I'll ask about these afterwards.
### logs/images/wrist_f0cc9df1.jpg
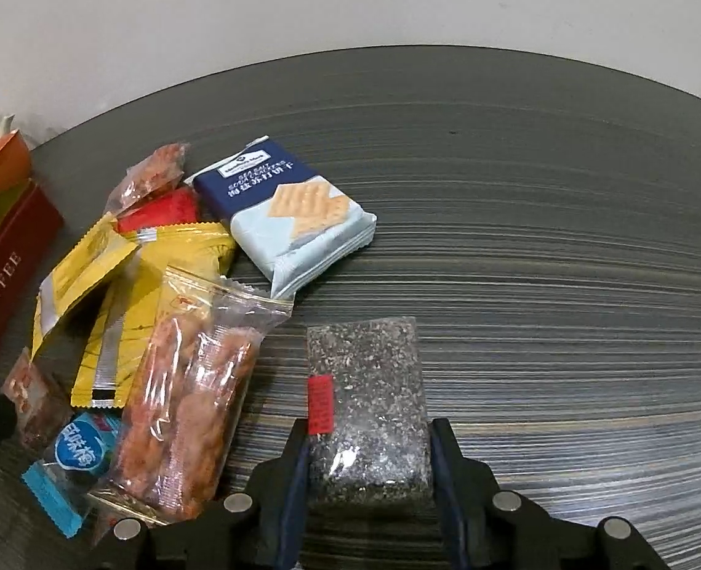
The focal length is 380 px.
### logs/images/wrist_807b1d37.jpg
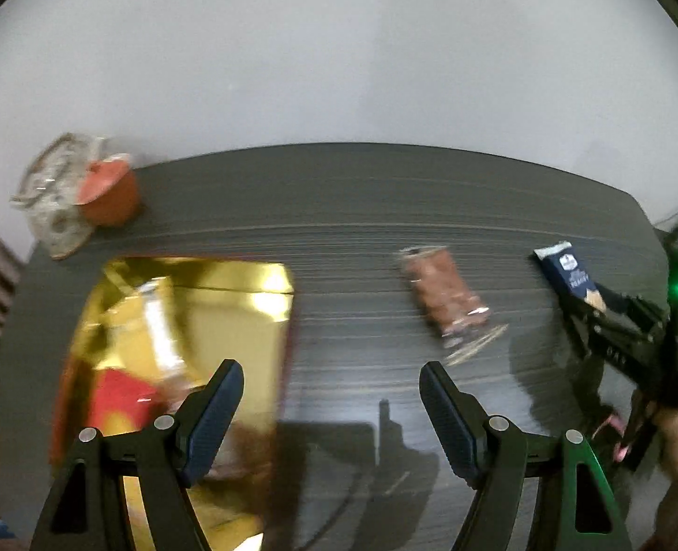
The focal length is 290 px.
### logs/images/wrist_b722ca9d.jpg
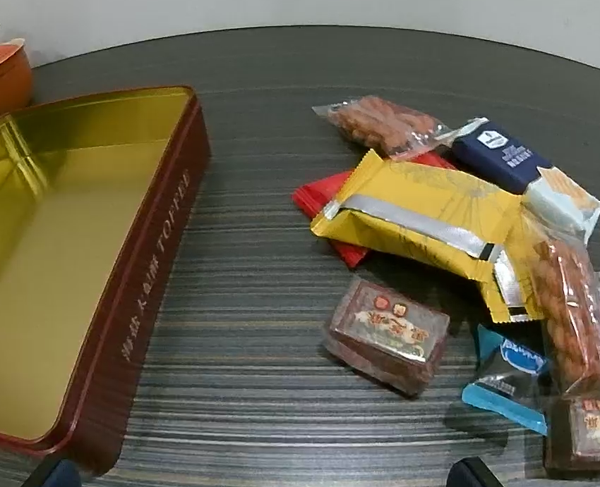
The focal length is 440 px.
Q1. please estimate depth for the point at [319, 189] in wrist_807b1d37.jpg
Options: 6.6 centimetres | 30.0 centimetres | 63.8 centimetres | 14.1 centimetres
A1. 30.0 centimetres

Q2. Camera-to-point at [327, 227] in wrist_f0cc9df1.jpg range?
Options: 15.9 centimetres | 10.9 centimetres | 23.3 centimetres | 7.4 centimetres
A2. 15.9 centimetres

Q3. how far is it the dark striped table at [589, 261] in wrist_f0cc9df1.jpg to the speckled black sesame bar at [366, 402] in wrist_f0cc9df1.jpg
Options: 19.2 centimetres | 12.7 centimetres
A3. 12.7 centimetres

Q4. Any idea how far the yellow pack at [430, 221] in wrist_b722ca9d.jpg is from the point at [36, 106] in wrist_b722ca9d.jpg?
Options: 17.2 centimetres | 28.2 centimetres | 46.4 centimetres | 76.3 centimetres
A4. 28.2 centimetres

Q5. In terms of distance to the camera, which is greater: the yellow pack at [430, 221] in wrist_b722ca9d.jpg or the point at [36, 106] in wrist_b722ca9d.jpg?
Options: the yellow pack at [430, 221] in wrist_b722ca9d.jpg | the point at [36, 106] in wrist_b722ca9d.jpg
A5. the point at [36, 106] in wrist_b722ca9d.jpg

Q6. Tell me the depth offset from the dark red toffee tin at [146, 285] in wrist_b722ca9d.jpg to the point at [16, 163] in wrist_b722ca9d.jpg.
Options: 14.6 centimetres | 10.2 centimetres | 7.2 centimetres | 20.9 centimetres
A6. 10.2 centimetres

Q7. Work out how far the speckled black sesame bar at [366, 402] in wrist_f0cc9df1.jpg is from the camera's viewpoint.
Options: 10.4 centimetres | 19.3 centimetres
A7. 10.4 centimetres

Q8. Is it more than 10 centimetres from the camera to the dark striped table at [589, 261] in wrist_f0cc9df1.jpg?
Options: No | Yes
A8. Yes

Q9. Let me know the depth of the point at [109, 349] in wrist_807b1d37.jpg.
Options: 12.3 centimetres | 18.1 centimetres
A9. 18.1 centimetres

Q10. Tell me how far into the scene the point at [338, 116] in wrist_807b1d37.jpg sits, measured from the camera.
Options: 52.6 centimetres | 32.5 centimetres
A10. 32.5 centimetres

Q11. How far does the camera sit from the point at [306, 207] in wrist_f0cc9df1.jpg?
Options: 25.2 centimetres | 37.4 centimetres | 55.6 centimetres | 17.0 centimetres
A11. 17.0 centimetres

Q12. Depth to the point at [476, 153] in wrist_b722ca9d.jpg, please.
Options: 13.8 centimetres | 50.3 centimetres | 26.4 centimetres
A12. 26.4 centimetres

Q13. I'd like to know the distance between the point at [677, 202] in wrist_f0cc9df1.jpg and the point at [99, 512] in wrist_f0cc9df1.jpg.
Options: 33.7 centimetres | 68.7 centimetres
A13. 33.7 centimetres

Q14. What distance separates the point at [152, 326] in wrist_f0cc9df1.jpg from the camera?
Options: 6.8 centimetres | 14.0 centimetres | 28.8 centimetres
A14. 14.0 centimetres

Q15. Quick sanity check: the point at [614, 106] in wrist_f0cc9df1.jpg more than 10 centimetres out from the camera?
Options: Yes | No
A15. Yes

